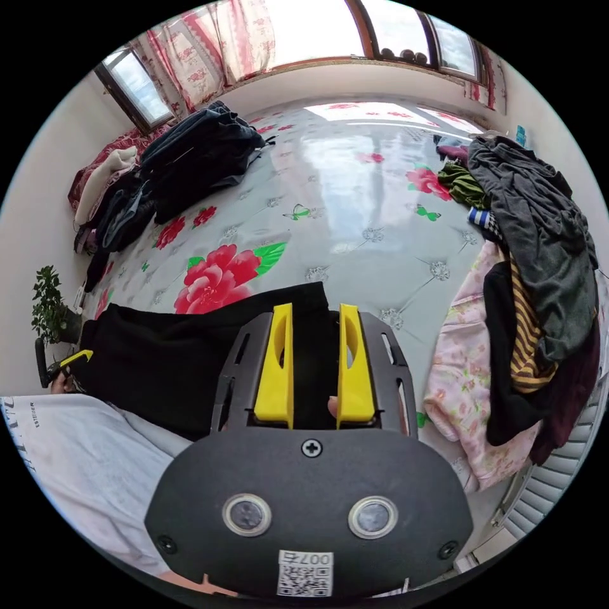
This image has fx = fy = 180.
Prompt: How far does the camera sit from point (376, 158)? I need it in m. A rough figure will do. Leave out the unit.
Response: 0.34

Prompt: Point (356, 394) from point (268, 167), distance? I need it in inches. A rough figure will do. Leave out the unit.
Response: 24

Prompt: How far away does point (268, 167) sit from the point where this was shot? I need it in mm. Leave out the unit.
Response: 429

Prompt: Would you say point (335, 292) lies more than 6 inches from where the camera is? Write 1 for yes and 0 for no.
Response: 1

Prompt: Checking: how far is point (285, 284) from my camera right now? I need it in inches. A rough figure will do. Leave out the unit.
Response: 10

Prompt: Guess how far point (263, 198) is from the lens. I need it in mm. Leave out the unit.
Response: 364

